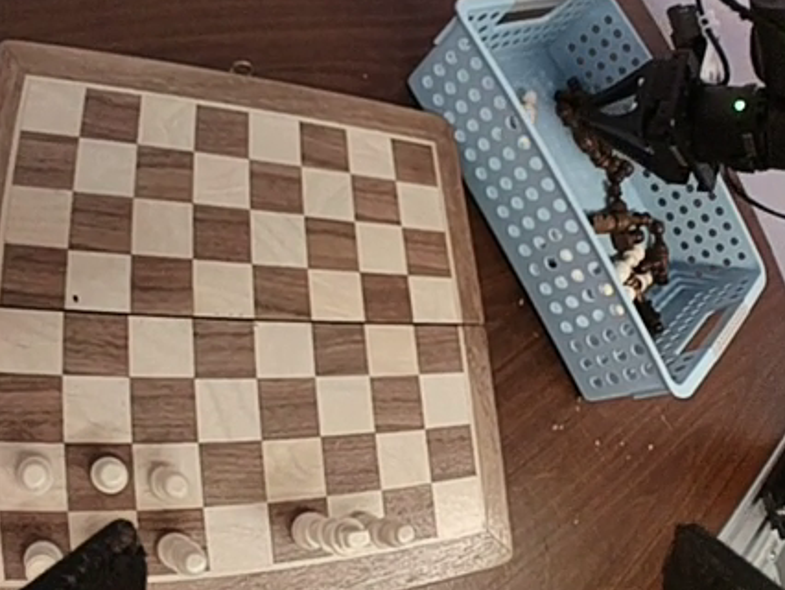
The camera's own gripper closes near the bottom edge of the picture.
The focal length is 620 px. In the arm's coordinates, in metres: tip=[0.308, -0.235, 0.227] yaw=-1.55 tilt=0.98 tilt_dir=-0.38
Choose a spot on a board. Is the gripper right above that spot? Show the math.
Board: pixel (218, 281)
Where the gripper would land: (186, 527)
Gap right in the image ≈ 0.003 m
Gap up in the image ≈ 0.118 m
Image right, in the arm's axes = (cos(yaw), sin(yaw)) = (cos(-1.55), sin(-1.55)) = (0.021, -1.000)
Image up, in the arm's axes = (-sin(yaw), cos(yaw)) = (1.000, 0.021)
Move = gap right * image right + gap up * image up = 0.003 * (0.021, -1.000) + 0.118 * (1.000, 0.021) = (0.118, -0.001) m
New position = tip + move = (0.308, -0.235) + (0.118, -0.001) = (0.426, -0.236) m
Length of the move = sqrt(0.118^2 + (-0.001)^2) = 0.118 m
Lined up (within 0.02 m)? 0.118 >= 0.02, so no
